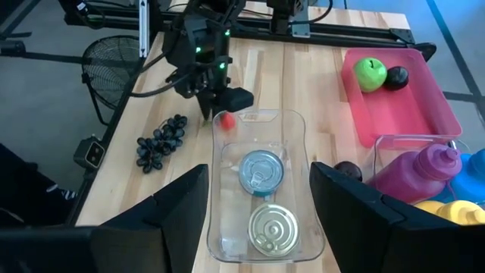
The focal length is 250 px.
**Question:** If something struck the blue bottle seen at (467, 183) on its left as seen in the photo, would the blue bottle seen at (467, 183) move toward the middle or the edge of the frame?
**Answer:** The edge

**Question:** To push the purple bottle seen at (411, 179) off the farther of the photo's left and right edges, which side of it do I poke, right or left?
**Answer:** Right

**Question:** If we cropped this photo down to only its left half, would the purple bottle seen at (411, 179) still be in it?
**Answer:** No

